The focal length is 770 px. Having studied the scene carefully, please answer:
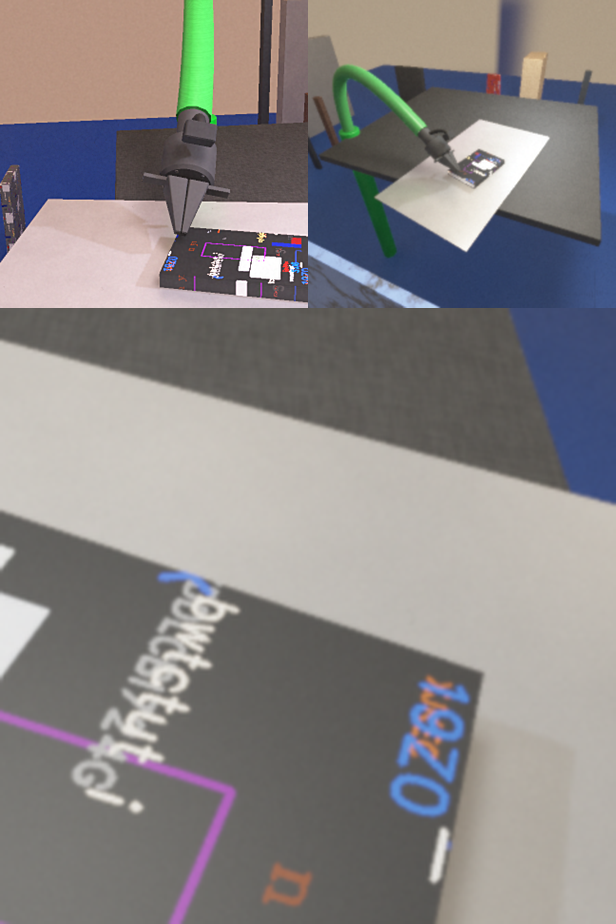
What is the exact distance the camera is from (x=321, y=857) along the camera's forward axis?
0.126 meters

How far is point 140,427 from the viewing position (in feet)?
0.764

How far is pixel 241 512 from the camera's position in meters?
0.214

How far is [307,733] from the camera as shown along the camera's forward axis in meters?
0.144

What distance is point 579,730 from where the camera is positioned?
17.9 cm

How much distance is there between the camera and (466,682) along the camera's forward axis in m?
0.159

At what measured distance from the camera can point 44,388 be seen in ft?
0.778
